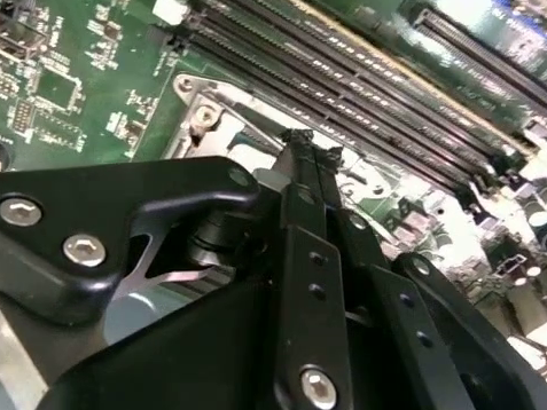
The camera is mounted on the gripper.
Estimate how far the surface at 526,26 lies from the surface at 92,60 in the physical scene. In metres, please. Round it. 0.16 m
Estimate the distance between the camera and the surface at 92,60. In metres, please. Round it. 0.17 m
Does the surface at 526,26 lie farther from the camera than the surface at 420,140? No
Camera-to-surface at 409,330 range? In metres, please. Round it. 0.08 m
Range to the surface at 273,176? In metres, please. Round it. 0.13 m
